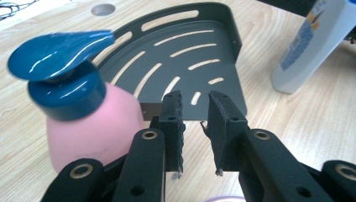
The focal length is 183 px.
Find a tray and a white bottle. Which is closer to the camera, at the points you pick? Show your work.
Tray: pixel (219, 25), depth ≈ 35.1 cm
White bottle: pixel (313, 46), depth ≈ 19.7 cm
Compare the depths: 19.7 < 35.1
Answer: white bottle
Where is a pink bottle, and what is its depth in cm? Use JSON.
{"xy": [90, 122], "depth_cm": 11.4}
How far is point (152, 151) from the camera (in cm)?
6.4
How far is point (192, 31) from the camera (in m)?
0.342
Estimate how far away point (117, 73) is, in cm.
27.7
